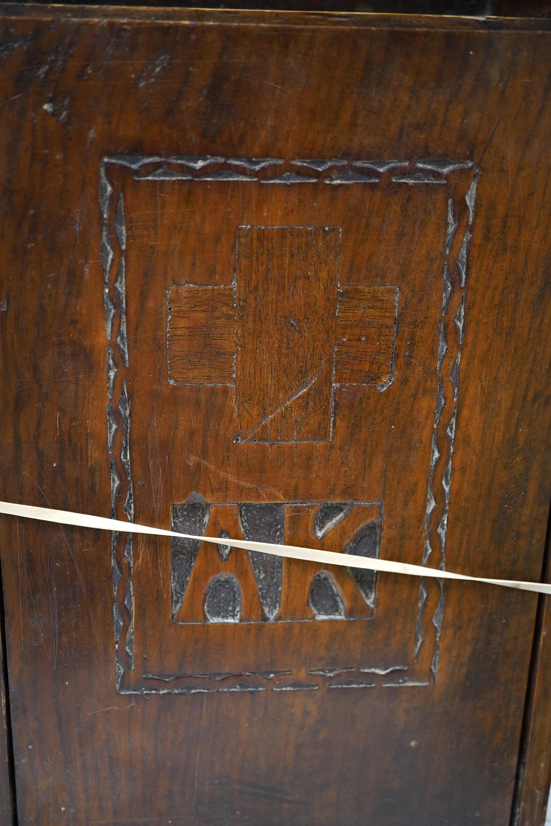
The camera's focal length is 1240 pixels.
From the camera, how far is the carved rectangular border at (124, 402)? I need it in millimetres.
Maybe 580 mm.
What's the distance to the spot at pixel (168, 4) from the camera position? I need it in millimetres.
537 mm or so.
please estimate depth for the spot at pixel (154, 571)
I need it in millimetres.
Close to 608 mm.
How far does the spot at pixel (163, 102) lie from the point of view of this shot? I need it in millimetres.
Approximately 536 mm.
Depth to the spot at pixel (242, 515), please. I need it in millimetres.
The camera is 605 mm from the spot at pixel (242, 515).
